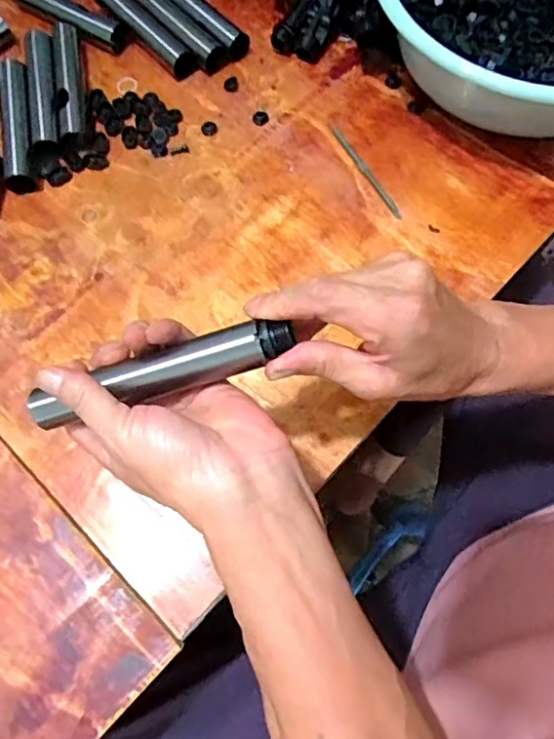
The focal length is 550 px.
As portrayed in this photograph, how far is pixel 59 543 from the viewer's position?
0.398m

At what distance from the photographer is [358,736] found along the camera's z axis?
263 mm

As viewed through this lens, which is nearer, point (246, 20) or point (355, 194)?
point (355, 194)

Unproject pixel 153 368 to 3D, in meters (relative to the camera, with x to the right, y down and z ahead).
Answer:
(-0.068, -0.001, 0.303)

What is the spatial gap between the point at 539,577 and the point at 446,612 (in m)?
0.089

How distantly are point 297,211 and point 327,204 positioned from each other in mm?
28

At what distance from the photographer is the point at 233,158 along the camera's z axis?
503mm

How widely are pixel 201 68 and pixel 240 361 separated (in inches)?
14.66

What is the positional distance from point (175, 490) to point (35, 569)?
196 millimetres

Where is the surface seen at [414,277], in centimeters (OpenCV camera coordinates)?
(6.7, -4.5, 26.8)

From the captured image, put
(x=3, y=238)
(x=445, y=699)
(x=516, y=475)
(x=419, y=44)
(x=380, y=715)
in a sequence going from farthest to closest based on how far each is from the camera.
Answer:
1. (x=516, y=475)
2. (x=3, y=238)
3. (x=419, y=44)
4. (x=445, y=699)
5. (x=380, y=715)

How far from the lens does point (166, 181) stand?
1.633 ft

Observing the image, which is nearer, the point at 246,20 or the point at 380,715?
the point at 380,715

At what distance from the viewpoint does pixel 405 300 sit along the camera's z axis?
25.9cm

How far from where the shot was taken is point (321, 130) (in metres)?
0.510

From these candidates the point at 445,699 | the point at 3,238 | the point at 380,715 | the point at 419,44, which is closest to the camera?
the point at 380,715

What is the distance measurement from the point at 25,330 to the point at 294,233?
0.240m

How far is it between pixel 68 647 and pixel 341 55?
56.7 centimetres

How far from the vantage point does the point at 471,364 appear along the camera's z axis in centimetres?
30.0

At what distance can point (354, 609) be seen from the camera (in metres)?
0.279

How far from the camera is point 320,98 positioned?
0.522 meters

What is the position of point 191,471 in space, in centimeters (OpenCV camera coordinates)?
(-4.1, 4.9, 26.2)

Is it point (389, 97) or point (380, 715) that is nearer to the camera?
point (380, 715)
